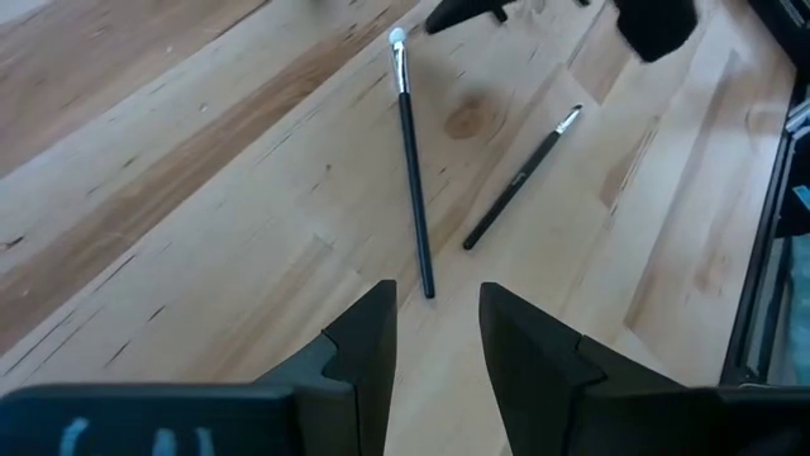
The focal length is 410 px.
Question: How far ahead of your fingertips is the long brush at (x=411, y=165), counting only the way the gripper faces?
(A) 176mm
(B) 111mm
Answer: (B) 111mm

